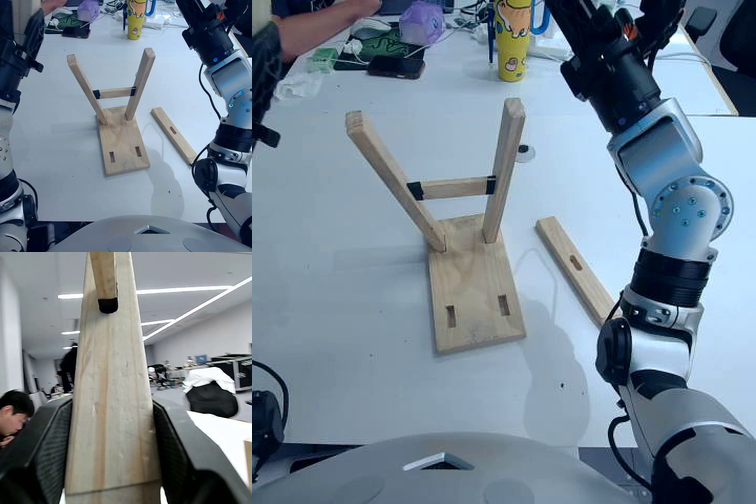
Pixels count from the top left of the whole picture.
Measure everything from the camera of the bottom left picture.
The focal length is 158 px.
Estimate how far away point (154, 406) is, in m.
0.077
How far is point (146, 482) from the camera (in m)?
0.064
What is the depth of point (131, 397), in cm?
8.0
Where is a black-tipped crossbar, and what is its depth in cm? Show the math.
Location: (104, 279)
Edge pixels: (95, 283), (116, 281)
Size in the image = sqrt((116 - 95)**2 + (283 - 281)**2) = 21 px
Actual size ~ 1.2 cm
Depth = focal length * actual size / size in the image = 158 * 1.2 / 21 = 9.0 cm
